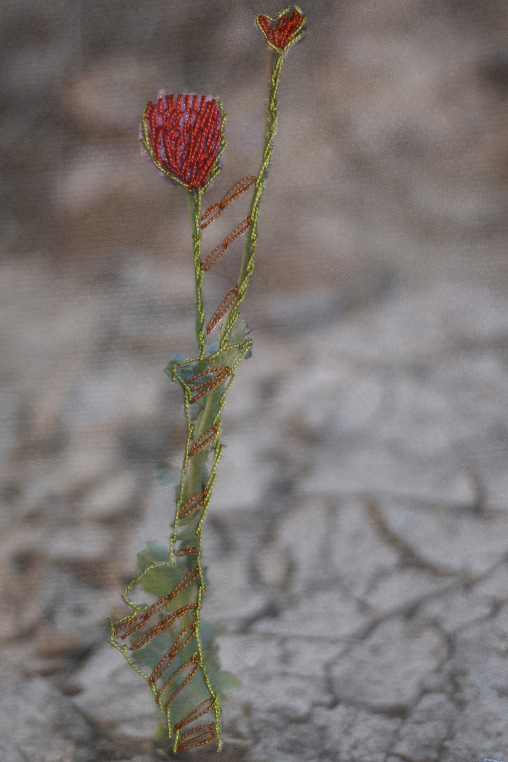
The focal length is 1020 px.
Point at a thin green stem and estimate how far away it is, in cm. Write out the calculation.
Location: (255, 201)
Opposite edges: (223, 347), (282, 55)
Size in the image = sqrt((282 - 223)**2 + (347 - 55)**2) = 298 px
Physical size ~ 5.8 cm
Distance = focal length * physical size / size in the image = 1020 * 5.8 / 298 = 19.9 cm
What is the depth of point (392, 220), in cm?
20.6
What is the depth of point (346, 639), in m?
0.219
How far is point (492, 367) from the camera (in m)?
0.211
